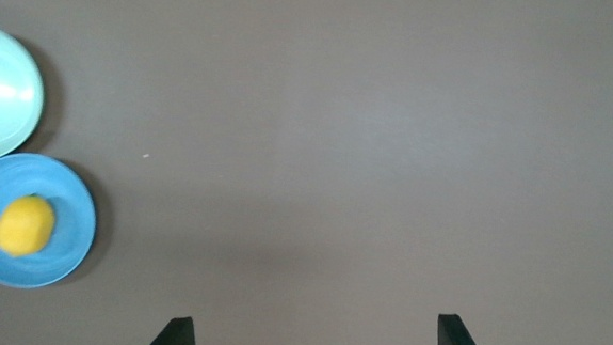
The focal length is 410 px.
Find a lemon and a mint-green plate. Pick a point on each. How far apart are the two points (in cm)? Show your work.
Lemon: pixel (26, 224), depth ≈ 56.8 cm
Mint-green plate: pixel (16, 91), depth ≈ 60.4 cm
Offset in the image plane ≈ 19.7 cm
Depth offset = 60.4 - 56.8 = 3.6 cm
Distance = sqrt(offset in the image plane^2 + depth offset^2) = sqrt(19.7^2 + 3.6^2) = 20.0 cm
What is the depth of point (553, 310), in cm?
65.2
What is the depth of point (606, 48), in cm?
63.7
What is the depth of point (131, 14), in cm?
61.9
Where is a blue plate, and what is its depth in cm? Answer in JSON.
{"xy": [75, 235], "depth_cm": 61.9}
